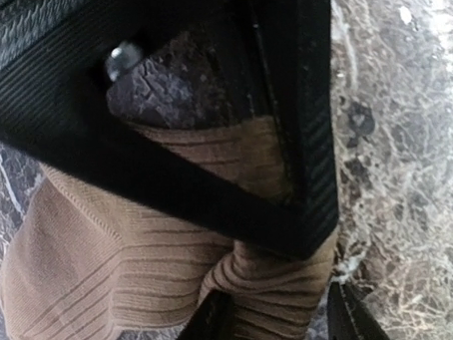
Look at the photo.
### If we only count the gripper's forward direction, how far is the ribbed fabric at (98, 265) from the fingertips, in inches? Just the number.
0.9

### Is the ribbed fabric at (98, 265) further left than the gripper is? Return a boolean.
true

